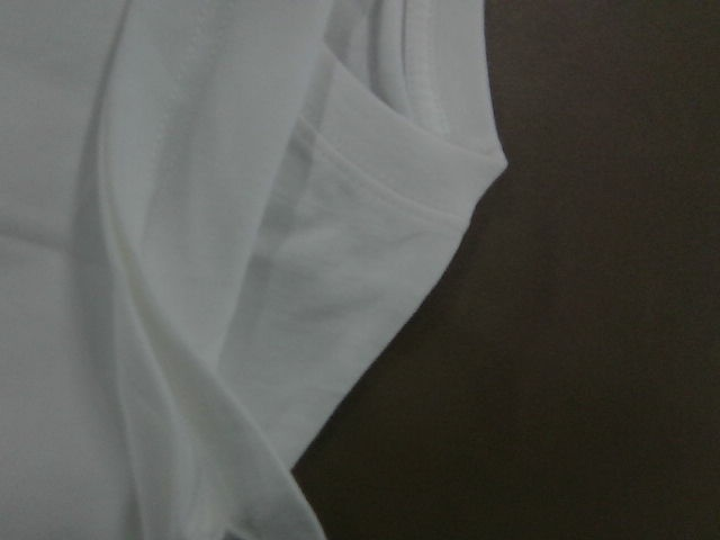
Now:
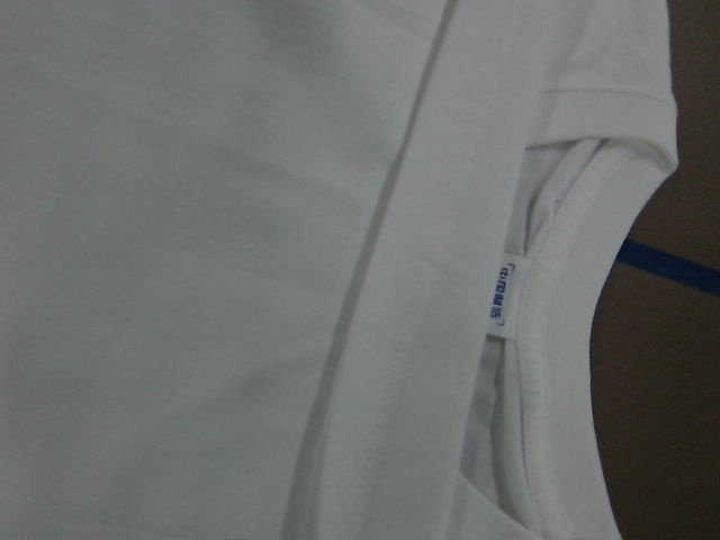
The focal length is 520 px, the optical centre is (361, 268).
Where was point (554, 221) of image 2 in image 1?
out of view
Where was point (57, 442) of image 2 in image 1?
out of view
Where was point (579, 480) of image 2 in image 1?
[458, 82]
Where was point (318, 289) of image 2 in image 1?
out of view
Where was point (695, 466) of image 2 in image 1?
[585, 99]
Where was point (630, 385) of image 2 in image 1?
out of view
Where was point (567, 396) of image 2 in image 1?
out of view
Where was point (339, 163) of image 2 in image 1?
out of view
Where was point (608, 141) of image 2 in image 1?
out of view
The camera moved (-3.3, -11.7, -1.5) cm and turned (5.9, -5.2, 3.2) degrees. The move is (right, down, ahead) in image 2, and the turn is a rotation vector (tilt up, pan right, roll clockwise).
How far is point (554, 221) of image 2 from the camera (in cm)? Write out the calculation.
In image 1: out of view, so can't triangulate
Depth ≈ 19.2 cm
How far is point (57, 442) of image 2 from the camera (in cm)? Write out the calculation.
In image 1: out of view, so can't triangulate
Depth ≈ 15.1 cm
